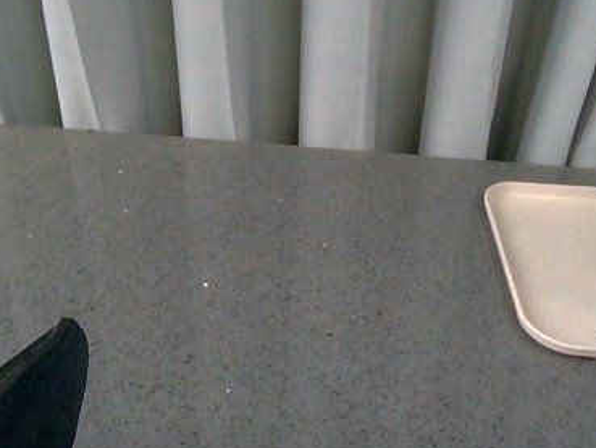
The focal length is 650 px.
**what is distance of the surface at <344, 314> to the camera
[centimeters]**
46.4 centimeters

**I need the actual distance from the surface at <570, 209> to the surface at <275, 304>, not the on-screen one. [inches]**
12.0 inches

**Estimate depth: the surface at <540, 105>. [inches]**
25.3 inches

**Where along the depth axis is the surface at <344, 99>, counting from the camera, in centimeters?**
65.4 centimeters

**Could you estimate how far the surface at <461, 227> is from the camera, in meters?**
0.568 meters

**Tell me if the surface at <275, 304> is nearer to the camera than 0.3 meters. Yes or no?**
no

